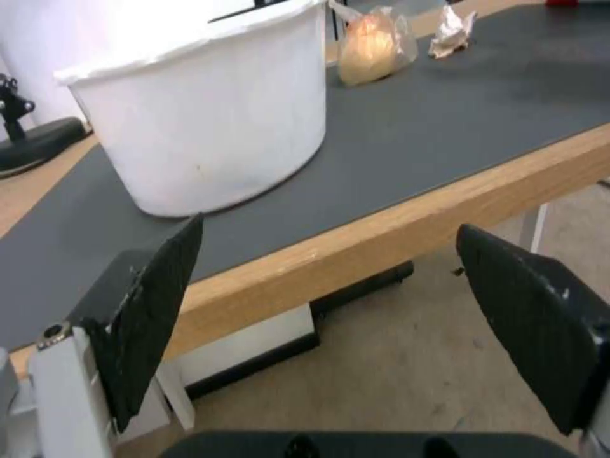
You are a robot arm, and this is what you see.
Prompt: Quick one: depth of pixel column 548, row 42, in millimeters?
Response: 357 mm

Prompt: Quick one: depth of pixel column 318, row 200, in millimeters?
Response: 225 mm

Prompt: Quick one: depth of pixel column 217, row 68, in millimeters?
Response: 184 mm

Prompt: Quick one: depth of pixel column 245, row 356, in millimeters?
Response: 1093 mm

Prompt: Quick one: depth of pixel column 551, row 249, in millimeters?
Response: 1183 mm

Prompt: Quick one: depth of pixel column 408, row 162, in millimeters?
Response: 236 mm

